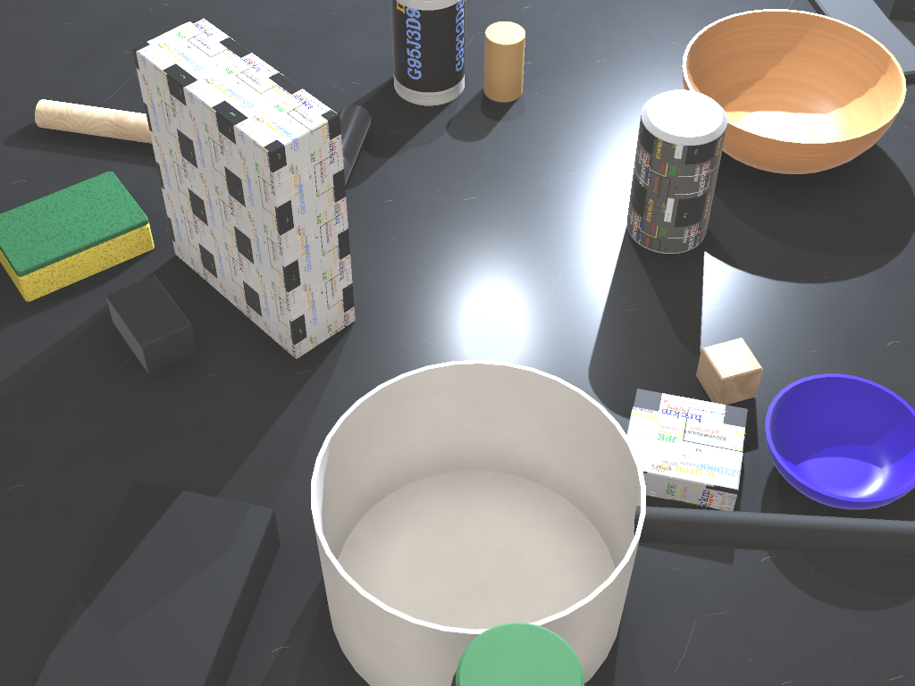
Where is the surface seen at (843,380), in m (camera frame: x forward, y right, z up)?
(0.967, 0.278, -0.027)

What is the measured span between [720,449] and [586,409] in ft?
0.432

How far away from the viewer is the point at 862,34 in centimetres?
118.4

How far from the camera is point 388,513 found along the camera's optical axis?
92.3cm

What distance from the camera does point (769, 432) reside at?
0.931 m

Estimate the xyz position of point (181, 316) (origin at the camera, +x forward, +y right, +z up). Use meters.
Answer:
(1.006, -0.206, 0.020)

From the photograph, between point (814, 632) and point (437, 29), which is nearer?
point (814, 632)

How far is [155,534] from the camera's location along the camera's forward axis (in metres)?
0.864

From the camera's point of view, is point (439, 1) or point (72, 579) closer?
point (72, 579)

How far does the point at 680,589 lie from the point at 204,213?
1.448 feet

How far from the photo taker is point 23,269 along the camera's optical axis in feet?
3.399

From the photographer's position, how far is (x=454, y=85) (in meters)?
1.224

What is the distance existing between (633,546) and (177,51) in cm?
47.1

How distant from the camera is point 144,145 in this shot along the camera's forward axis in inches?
46.84

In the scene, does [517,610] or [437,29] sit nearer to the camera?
[517,610]

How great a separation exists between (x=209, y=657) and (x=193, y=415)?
0.229 metres

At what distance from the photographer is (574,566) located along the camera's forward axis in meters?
0.894

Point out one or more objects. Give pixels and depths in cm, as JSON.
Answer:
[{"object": "pot", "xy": [507, 519], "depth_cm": 92.0}, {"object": "bowl", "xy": [843, 440], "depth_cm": 96.7}]
